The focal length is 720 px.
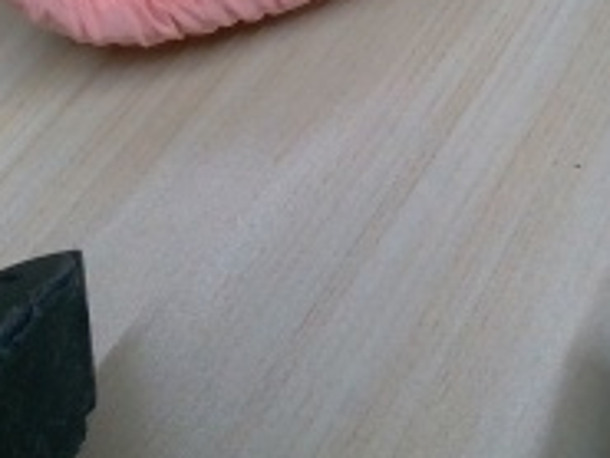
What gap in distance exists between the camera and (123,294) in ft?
0.362

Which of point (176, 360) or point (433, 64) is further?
point (433, 64)

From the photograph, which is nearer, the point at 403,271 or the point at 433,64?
the point at 403,271

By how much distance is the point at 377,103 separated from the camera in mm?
128

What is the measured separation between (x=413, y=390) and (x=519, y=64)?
0.217ft

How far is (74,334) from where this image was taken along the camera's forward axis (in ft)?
0.278

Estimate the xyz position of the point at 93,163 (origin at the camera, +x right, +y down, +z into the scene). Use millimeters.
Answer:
(-36, -11, 122)

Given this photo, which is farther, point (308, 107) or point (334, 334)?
point (308, 107)

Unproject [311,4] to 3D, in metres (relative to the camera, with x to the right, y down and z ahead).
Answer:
(0.001, -0.043, 0.140)

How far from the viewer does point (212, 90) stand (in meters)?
0.130

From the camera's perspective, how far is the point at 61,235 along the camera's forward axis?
0.379 ft

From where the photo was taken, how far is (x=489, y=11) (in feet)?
0.457

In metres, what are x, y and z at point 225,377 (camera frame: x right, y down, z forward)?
(-0.011, 0.022, 0.104)

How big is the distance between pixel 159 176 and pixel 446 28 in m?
0.061

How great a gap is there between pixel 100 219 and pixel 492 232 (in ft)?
0.209

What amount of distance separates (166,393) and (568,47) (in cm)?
9.6

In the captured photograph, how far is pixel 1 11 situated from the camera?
0.139m

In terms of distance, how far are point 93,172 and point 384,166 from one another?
0.049m

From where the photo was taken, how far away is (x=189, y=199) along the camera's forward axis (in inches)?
4.67

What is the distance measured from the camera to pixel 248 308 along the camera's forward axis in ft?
0.358

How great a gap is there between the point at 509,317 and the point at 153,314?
0.054m
